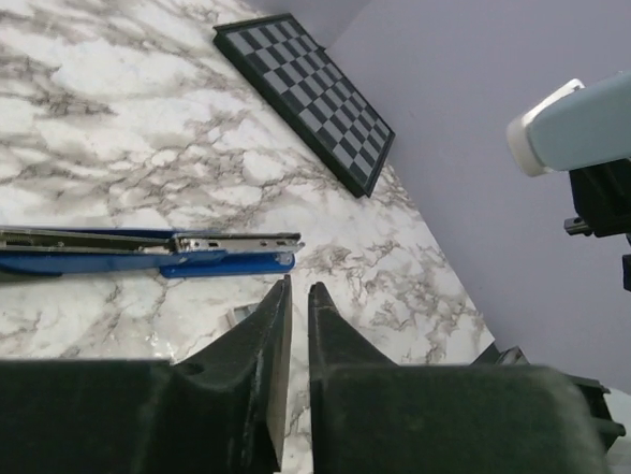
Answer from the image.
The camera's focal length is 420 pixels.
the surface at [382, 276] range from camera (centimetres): 56.9
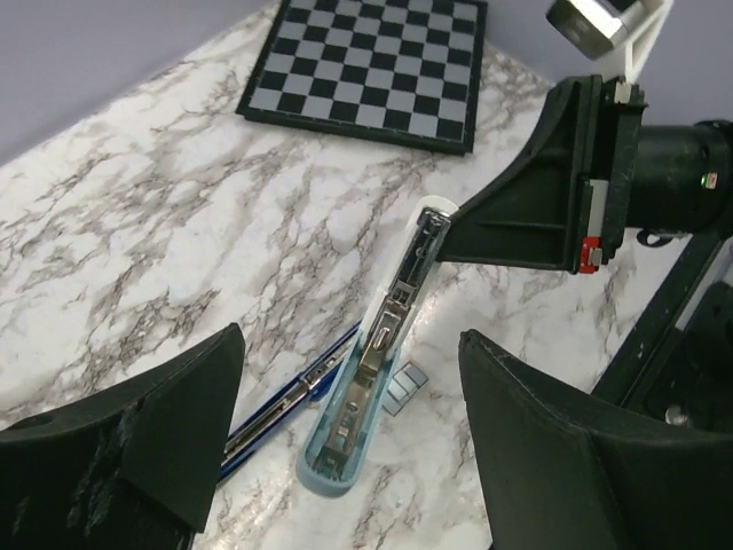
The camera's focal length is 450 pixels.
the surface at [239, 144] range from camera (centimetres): 59.2
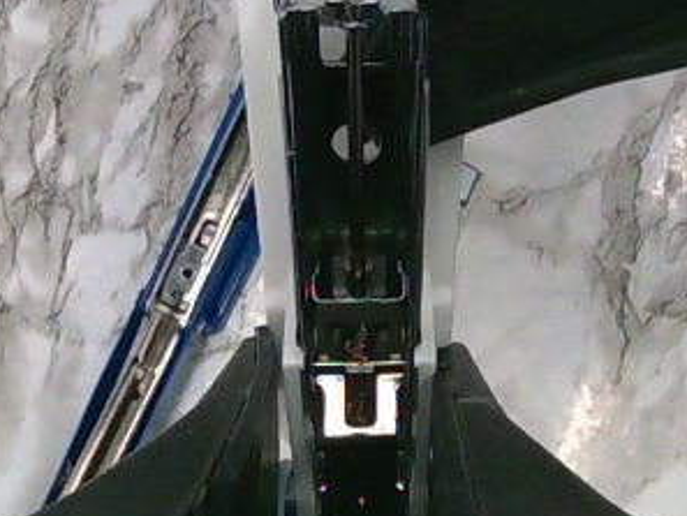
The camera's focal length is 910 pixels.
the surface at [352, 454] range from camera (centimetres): 13.0
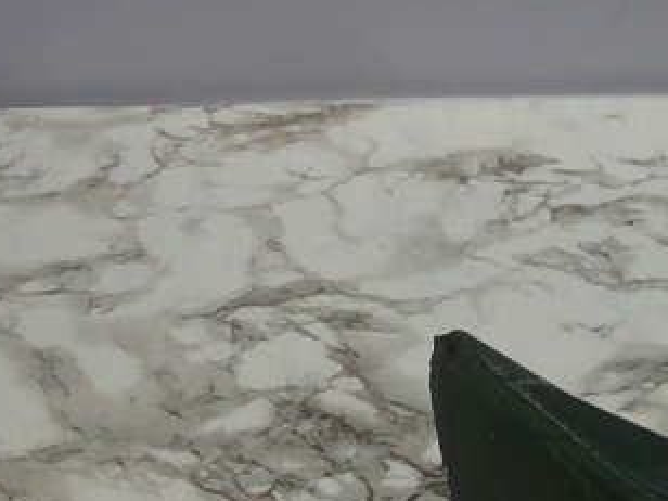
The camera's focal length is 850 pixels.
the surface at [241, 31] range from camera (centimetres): 63.1
